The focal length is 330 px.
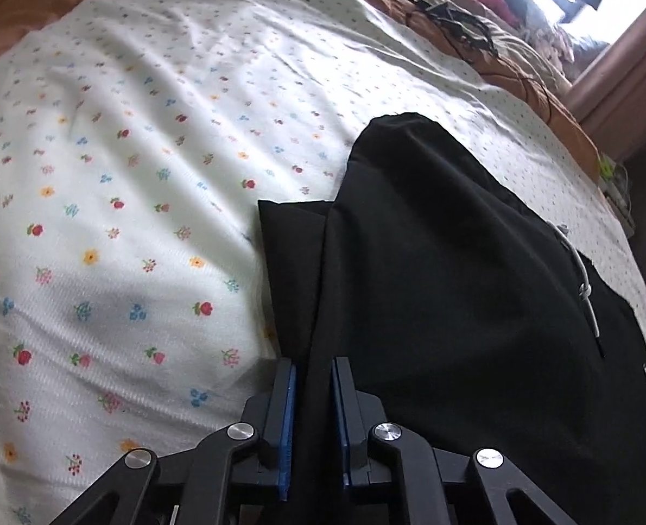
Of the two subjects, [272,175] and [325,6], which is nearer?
[272,175]

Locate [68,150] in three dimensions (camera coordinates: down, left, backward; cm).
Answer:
(-6.3, 13.7, -13.5)

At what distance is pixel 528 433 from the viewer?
0.419ft

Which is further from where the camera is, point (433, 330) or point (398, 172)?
point (398, 172)

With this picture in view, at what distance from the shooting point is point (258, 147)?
0.203 metres

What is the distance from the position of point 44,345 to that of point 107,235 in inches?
2.16

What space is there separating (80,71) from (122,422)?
0.822 ft

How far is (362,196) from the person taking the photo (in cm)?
18.5

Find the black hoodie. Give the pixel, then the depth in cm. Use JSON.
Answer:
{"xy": [460, 283], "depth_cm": 16.3}

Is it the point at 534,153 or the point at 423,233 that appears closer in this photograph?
the point at 423,233

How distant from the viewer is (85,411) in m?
0.083

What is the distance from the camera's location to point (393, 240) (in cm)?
16.9

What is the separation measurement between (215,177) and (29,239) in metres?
0.103

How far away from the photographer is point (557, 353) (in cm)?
14.6

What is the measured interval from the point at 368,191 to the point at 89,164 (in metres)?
0.157

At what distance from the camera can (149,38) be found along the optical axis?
23.5cm

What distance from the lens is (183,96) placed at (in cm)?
19.4

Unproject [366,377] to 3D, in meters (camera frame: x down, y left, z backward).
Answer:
(0.046, -0.018, -0.129)
